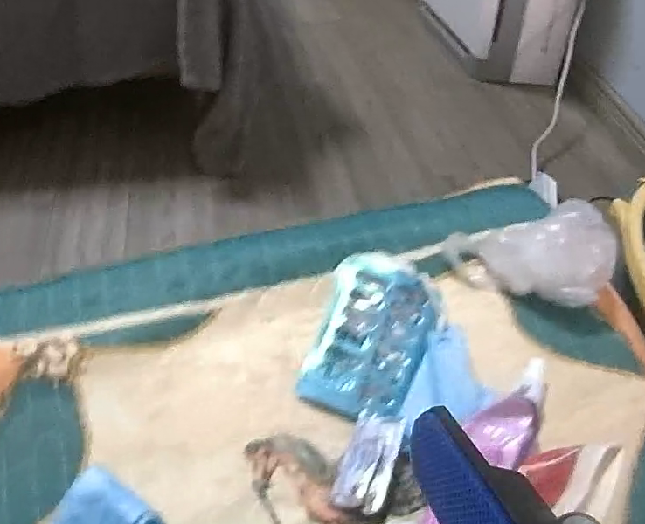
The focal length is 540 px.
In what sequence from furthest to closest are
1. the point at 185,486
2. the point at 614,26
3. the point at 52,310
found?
the point at 614,26, the point at 52,310, the point at 185,486

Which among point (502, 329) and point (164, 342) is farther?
point (502, 329)

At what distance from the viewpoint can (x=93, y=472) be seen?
232 millimetres

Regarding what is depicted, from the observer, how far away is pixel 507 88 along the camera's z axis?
42.73 inches

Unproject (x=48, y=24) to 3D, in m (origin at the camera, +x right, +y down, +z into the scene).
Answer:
(-0.354, -0.330, 0.606)

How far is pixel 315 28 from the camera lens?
3.891 ft

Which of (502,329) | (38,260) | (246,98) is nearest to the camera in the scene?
(502,329)

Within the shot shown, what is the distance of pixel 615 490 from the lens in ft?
0.921

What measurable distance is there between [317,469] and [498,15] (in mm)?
995

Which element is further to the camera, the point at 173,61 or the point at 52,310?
the point at 173,61

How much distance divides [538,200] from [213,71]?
0.450 meters

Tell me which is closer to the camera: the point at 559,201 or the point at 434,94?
the point at 559,201

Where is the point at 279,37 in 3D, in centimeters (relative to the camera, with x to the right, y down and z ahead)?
(-8.0, -50.3, 113.7)

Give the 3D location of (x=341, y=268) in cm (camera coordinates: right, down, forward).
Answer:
(1.2, 0.4, 35.1)

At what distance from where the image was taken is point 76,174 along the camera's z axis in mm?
768

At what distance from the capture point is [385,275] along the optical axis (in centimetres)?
34.4

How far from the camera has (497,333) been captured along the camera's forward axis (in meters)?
0.358

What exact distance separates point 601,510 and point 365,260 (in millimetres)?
216

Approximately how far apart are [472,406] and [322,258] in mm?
147

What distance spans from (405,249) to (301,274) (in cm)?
8.0

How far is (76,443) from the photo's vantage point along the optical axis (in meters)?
0.274

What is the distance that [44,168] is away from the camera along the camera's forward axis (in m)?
0.775

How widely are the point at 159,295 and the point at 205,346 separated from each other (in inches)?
1.85
